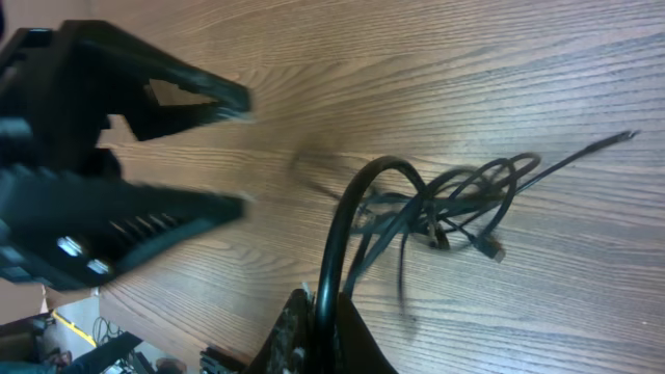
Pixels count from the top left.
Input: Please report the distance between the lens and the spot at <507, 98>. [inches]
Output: Roughly 13.7in.
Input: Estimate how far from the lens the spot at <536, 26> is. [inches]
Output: Roughly 13.0in.
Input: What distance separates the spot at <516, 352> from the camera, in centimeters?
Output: Roughly 35.9cm.
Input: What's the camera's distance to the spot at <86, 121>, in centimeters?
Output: Roughly 16.3cm.
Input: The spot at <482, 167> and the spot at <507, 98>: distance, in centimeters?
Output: Roughly 7.6cm.
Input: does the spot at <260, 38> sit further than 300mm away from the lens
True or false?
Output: True.
